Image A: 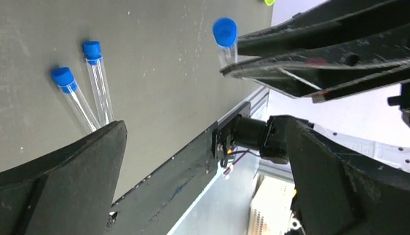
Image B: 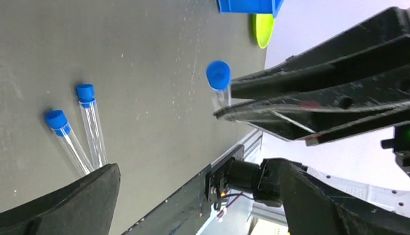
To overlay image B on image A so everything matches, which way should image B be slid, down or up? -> up
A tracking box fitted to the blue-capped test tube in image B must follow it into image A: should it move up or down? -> up
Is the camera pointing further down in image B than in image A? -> no
